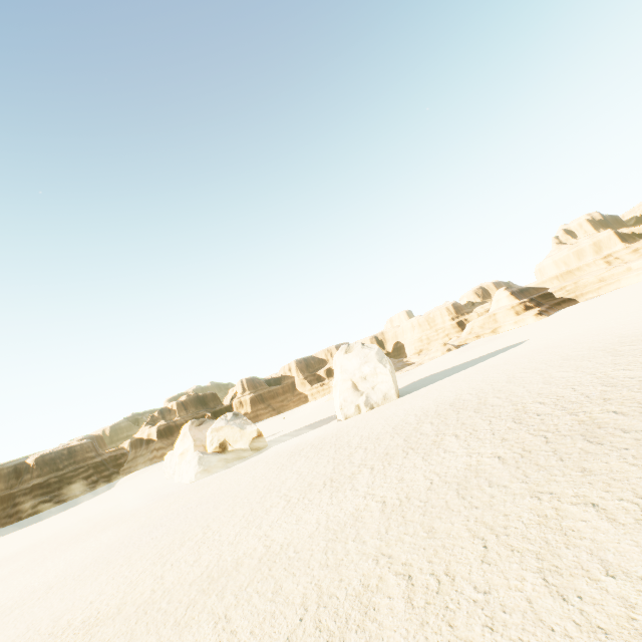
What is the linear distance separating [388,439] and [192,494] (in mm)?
16148

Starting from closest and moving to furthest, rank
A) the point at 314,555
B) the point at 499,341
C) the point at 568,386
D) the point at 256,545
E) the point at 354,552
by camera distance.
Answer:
the point at 354,552
the point at 314,555
the point at 256,545
the point at 568,386
the point at 499,341

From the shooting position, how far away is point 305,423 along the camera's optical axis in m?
42.9

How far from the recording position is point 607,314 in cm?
3303

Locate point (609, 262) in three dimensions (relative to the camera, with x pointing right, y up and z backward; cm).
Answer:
(6761, 1376, -7525)

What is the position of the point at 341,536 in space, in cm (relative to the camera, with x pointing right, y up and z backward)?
(55, -575, -858)

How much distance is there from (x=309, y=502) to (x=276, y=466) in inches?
395

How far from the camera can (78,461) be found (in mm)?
78625

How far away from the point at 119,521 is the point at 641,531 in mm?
30344

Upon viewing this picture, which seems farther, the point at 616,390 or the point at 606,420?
the point at 616,390

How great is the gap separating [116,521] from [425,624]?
28.6 meters

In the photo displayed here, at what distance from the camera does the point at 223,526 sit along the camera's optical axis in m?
13.4

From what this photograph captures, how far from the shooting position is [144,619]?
827 centimetres

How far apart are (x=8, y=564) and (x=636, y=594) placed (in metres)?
37.8

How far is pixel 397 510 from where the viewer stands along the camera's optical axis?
8805 mm

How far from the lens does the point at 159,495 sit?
29766mm

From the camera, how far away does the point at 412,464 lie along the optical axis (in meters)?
11.8

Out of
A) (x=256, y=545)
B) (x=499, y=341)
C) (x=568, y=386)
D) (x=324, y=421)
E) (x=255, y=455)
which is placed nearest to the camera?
(x=256, y=545)

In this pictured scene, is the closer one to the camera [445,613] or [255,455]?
[445,613]

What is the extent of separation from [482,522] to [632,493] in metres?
2.72

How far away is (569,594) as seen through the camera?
444cm

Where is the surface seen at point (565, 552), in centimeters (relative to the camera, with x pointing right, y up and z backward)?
(394, -373, -518)

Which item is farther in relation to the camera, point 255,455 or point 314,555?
point 255,455
